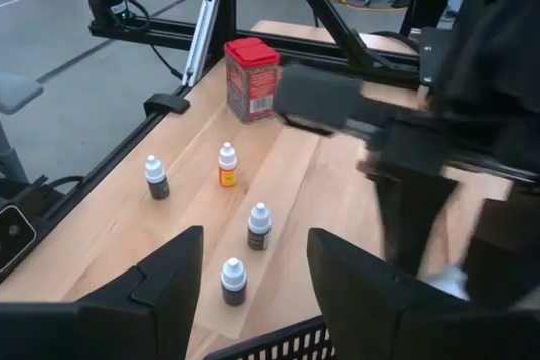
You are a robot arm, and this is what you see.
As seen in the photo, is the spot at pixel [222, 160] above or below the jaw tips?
above
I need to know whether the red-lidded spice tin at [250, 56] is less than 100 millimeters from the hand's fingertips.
no
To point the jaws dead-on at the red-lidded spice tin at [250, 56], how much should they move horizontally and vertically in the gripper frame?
10 millimeters to the right, then 60 millimeters up
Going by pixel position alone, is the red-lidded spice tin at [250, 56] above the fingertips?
yes
